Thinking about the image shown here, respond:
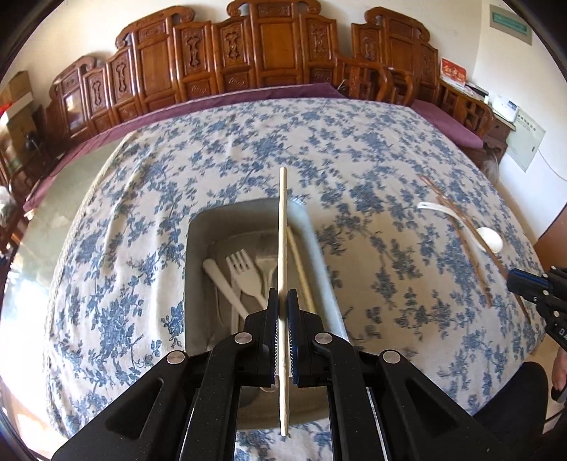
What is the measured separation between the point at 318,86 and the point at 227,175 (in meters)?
1.01

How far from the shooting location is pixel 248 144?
0.39 meters

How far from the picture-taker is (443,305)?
203mm

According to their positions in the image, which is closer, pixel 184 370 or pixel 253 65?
pixel 184 370

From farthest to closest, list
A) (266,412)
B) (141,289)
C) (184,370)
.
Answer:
1. (141,289)
2. (266,412)
3. (184,370)

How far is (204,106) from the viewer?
0.85 metres

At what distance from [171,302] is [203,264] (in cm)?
5.8

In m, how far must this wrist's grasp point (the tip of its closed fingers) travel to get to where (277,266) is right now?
0.10

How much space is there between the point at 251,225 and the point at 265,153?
0.601 ft

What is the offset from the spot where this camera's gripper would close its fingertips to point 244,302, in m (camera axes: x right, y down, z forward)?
(-0.039, 0.028, 0.085)

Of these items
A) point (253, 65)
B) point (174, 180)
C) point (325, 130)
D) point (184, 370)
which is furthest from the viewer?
point (253, 65)

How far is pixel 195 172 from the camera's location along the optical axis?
1.136 ft

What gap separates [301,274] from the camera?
228 mm

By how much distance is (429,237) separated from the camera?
0.855 ft

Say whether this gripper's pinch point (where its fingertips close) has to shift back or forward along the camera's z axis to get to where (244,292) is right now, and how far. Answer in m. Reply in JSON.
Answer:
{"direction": "forward", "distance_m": 0.086}

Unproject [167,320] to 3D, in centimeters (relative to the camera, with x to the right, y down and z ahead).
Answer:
(-12.5, 8.6, 20.2)

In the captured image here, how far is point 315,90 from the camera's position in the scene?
926 millimetres

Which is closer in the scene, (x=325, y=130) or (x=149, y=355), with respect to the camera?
(x=149, y=355)

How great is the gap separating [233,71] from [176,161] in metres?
0.94

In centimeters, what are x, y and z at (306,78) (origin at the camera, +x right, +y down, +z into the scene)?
(13.1, -92.9, 98.5)

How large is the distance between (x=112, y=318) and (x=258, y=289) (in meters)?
0.20

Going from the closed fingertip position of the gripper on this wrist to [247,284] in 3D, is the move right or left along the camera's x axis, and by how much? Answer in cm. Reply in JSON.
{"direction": "left", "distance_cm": 3.6}

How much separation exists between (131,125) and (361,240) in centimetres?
129.6

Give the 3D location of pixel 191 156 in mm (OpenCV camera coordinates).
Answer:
(-180, -168, 381)

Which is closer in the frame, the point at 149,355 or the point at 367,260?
the point at 149,355

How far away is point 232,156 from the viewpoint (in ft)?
1.21

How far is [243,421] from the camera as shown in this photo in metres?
0.14
